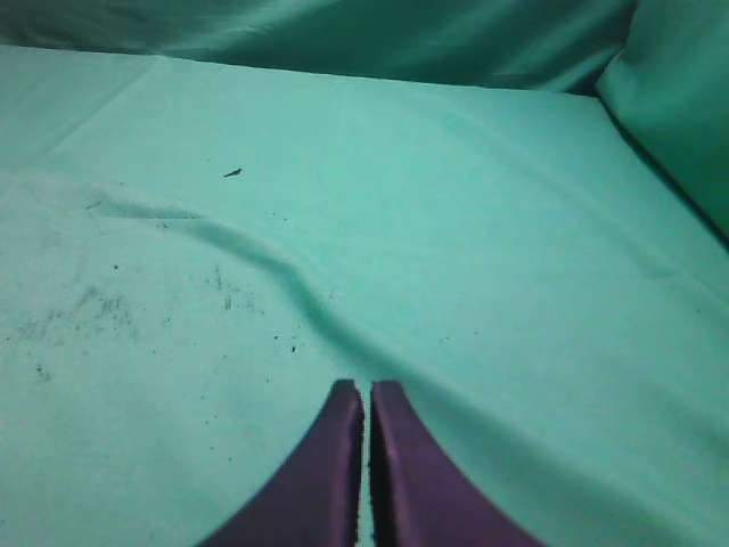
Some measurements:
Prompt: What depth would a depth sensor at the camera report for the point at x=611, y=514? Round it.
Response: 0.26 m

Prompt: What depth would a depth sensor at the camera report for the point at x=91, y=186? Round it.
Response: 0.45 m

Prompt: What depth would a depth sensor at the camera report for the point at x=300, y=70? Round it.
Response: 0.71 m

